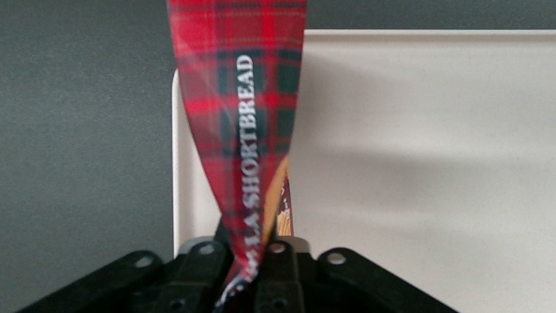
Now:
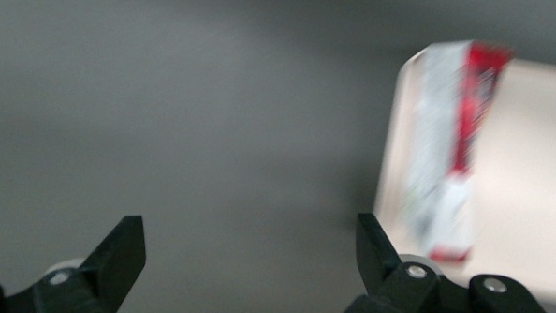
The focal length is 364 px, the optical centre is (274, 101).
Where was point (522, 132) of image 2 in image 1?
[443, 150]
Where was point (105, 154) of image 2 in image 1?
out of view
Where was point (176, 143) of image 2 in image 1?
out of view
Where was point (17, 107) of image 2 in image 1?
out of view
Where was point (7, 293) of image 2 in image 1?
on the gripper
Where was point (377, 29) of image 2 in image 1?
[124, 4]
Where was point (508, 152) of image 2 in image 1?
[426, 193]
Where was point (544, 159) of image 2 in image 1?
[493, 193]
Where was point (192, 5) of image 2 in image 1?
out of view
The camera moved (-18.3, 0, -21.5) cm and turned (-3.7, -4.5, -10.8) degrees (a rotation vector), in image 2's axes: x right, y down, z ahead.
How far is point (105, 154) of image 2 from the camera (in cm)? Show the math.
Match in image 1: out of view, so can't triangulate
Depth ≈ 44.0 cm
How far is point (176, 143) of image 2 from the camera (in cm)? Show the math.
Match in image 1: out of view, so can't triangulate
Depth ≈ 43.9 cm
